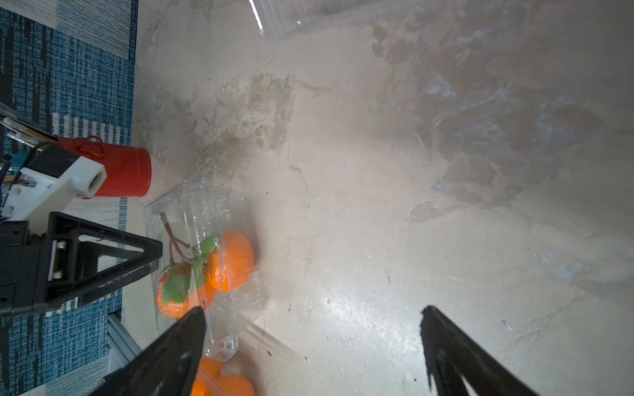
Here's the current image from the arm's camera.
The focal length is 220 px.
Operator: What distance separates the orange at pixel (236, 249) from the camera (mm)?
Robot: Looking through the camera, the orange at pixel (236, 249) is about 251 mm away.
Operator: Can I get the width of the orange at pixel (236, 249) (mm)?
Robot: For the orange at pixel (236, 249), the width is 51 mm.
